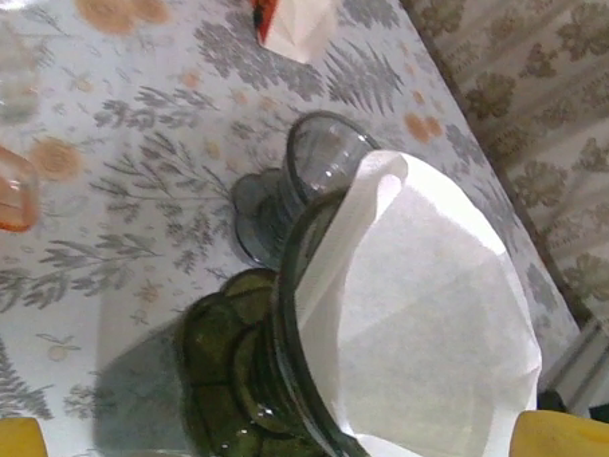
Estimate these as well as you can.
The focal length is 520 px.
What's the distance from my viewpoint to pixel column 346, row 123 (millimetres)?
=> 370 mm.
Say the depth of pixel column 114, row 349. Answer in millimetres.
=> 278 mm.
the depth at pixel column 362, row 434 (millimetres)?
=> 131 mm.
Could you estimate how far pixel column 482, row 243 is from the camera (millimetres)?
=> 202 mm.
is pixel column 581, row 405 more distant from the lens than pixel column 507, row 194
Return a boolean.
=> False
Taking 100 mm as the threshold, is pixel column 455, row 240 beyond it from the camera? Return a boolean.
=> True
